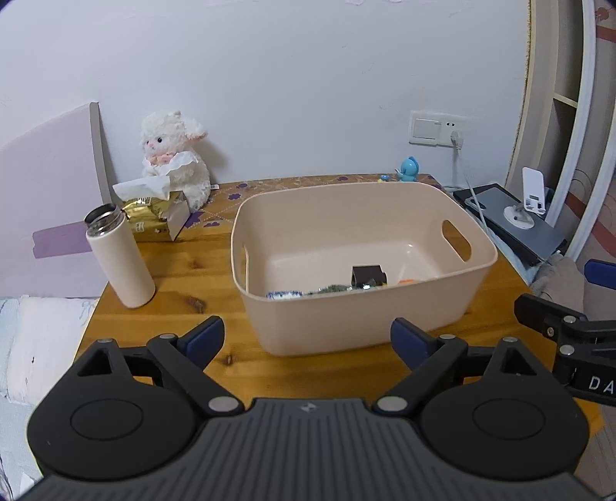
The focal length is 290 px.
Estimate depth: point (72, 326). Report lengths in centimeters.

62cm

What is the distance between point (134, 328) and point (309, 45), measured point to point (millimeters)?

648mm

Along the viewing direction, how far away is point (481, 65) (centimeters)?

55cm

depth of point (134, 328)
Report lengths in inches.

14in

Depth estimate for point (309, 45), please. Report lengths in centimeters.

52cm

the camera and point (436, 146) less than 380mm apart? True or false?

false

